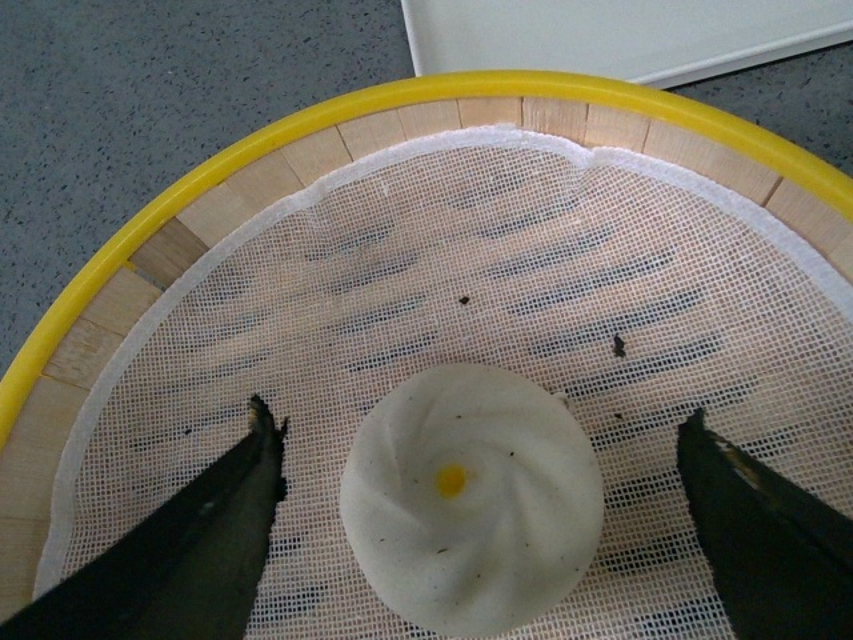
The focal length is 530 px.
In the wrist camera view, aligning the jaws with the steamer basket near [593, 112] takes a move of 3.4 centimetres to the right and 5.0 centimetres up.
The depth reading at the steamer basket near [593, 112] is 13.4 centimetres.
